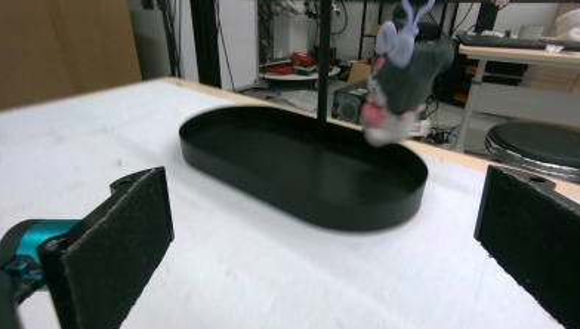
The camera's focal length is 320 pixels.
**Question:** Estimate how far the point at (166, 28) lies from the point at (274, 214) in the physical scene.
**Answer:** ~171.1 cm

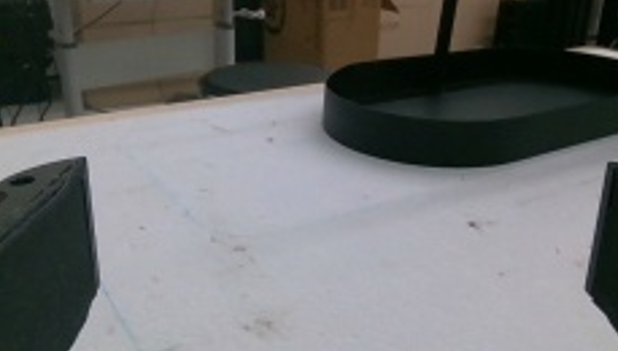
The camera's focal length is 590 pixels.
**Question:** Estimate how far the point at (271, 39) lies from the point at (298, 201) in the physical scene.
**Answer:** ~201.3 cm

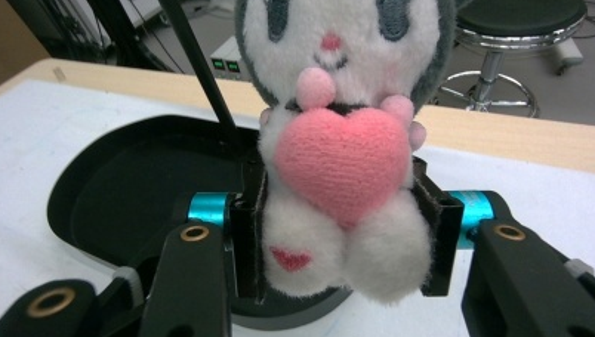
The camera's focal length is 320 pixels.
**Question:** Estimate how far the point at (145, 299) lies from the point at (213, 178) in the physical scene.
**Answer:** ~24.5 cm

